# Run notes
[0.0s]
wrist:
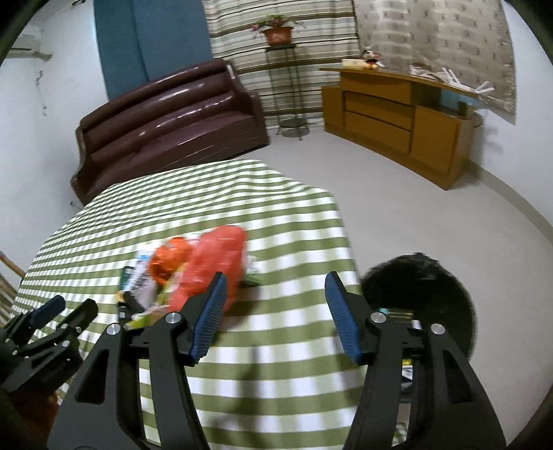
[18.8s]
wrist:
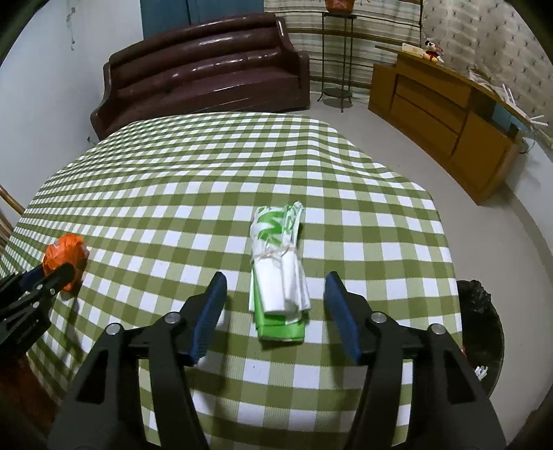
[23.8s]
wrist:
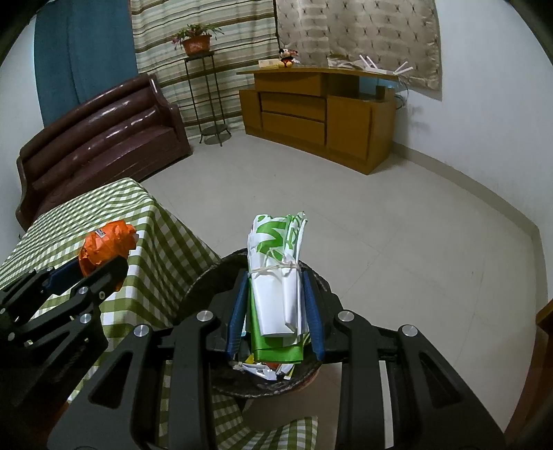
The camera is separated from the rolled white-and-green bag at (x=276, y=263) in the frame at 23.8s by 10.0 centimeters.
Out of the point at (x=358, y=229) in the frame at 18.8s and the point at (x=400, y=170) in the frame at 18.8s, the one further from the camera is the point at (x=400, y=170) in the frame at 18.8s.
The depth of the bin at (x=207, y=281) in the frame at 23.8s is 29.6 centimeters.
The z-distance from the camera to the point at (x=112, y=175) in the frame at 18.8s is 23.5 centimeters.
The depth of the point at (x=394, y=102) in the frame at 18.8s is 126.1 centimeters.
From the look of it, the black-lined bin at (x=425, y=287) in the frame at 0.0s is 26.0 centimeters from the camera.
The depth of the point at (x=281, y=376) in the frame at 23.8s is 22.8 centimeters.
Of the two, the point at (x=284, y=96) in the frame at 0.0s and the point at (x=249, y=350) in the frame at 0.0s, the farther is the point at (x=284, y=96) in the frame at 0.0s.
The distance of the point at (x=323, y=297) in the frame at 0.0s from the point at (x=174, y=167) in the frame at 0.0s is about 167.4 centimeters.
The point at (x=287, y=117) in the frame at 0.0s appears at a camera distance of 192.2 centimeters.
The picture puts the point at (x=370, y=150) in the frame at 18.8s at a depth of 118.7 centimeters.
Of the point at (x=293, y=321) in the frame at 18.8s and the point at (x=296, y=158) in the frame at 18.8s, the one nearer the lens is the point at (x=293, y=321) in the frame at 18.8s.
